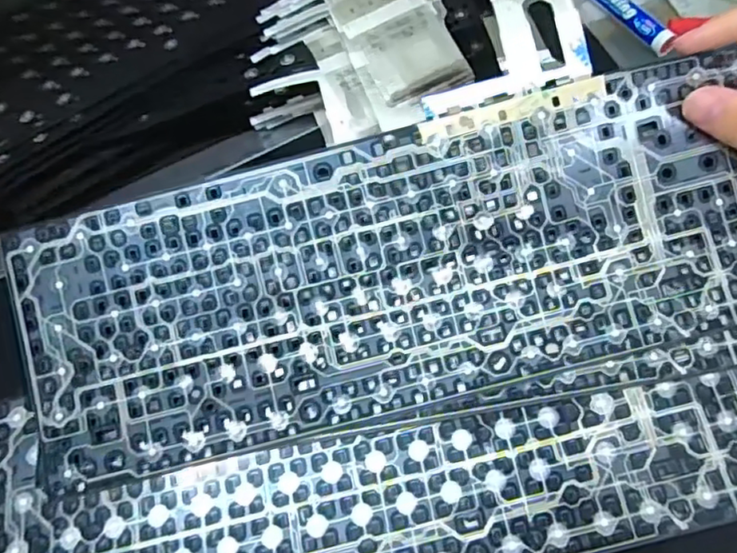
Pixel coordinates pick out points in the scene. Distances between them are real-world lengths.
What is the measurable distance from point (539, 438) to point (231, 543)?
13.5cm

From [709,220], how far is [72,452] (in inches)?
11.80

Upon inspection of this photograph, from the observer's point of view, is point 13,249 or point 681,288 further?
point 13,249

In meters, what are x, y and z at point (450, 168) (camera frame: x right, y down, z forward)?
(0.037, -0.048, 0.260)

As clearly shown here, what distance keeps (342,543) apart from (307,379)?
0.07 metres

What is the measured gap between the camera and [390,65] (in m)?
0.34

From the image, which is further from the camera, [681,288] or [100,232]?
[100,232]

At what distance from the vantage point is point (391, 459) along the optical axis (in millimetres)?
259

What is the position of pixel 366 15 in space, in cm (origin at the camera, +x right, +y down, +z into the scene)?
(-0.1, -15.4, 34.7)

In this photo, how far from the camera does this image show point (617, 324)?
0.25m

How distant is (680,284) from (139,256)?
0.792 feet

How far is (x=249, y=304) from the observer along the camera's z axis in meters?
0.28

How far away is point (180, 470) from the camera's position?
10.79 inches

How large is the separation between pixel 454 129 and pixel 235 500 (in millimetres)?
184

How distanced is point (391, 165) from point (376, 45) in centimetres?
11.5

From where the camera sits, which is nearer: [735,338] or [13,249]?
[735,338]

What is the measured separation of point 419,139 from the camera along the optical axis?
0.26m

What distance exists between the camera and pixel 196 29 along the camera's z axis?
38.0cm

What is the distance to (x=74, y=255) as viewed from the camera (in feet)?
0.94

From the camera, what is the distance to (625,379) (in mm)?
248

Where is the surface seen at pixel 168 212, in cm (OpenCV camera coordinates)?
(-8.9, -3.0, 27.9)
